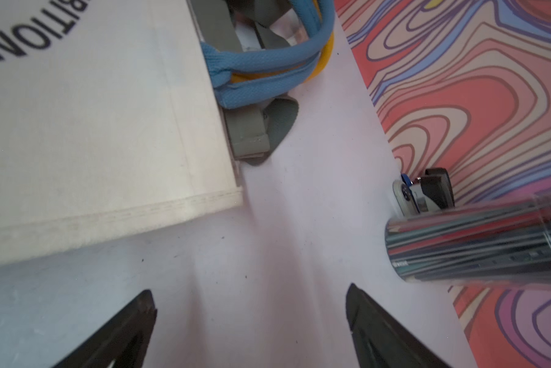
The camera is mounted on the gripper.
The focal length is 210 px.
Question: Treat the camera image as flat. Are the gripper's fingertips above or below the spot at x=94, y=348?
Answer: above

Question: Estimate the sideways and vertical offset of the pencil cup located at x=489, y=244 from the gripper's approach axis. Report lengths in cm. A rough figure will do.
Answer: 23 right and 5 down

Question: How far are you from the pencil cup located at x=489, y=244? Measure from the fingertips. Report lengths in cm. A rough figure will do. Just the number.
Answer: 26

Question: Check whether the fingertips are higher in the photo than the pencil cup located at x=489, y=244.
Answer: no

